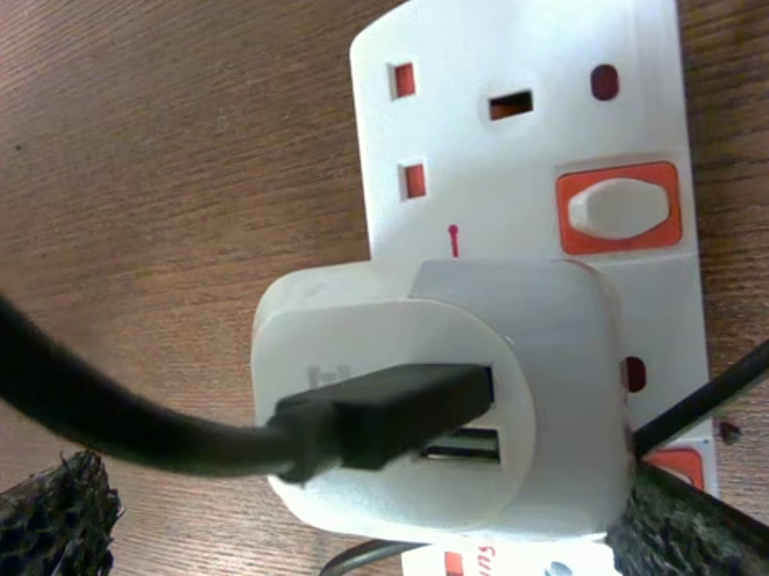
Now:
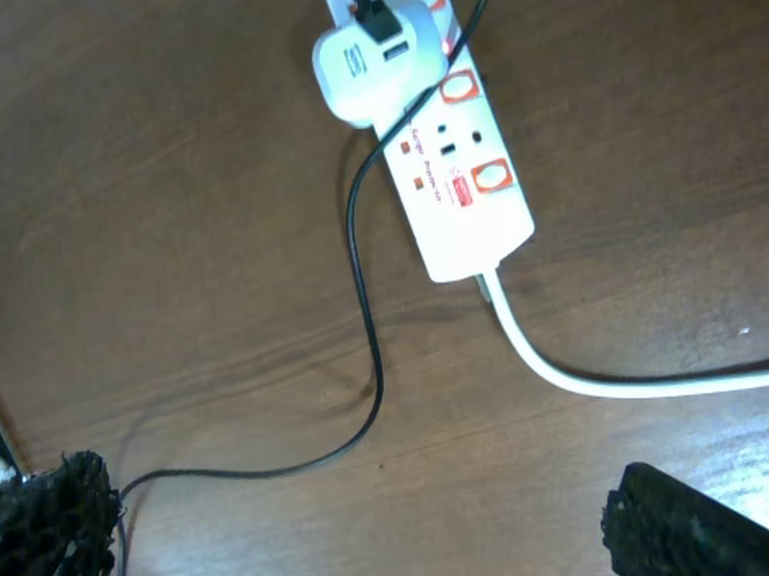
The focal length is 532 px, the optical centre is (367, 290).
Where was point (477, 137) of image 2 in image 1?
out of view
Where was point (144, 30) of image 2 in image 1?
[84, 73]
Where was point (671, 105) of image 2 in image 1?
out of view
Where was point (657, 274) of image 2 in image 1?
out of view
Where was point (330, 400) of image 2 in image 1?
out of view
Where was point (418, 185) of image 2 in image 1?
out of view
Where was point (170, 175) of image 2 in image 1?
[80, 334]
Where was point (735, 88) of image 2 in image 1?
out of view
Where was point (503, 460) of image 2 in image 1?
out of view
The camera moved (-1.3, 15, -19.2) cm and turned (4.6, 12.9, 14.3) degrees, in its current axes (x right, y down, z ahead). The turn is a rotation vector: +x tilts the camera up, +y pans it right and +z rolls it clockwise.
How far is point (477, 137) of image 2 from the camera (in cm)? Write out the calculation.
Same point in image 1: out of view, so can't triangulate
Estimated depth ≈ 29.8 cm
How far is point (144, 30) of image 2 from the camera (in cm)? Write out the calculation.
Same point in image 1: (84, 73)
Lens distortion: small
Without the rotation = (84, 73) rotated by (-4.6, -12.9, -14.3) degrees = (-132, 191)
Disparity in x = -132 - 144 = -276 px
Pixels from centre = -132 - 367 = -499 px
Depth = (focal length × move right - pixels from centre × move ahead) / disparity = (532 × (-1.3) - (-499) × (-19.2)) / (-276) = (-691.6 - 9580.8) / (-276) = -10272.4 / (-276) = 37.2 cm
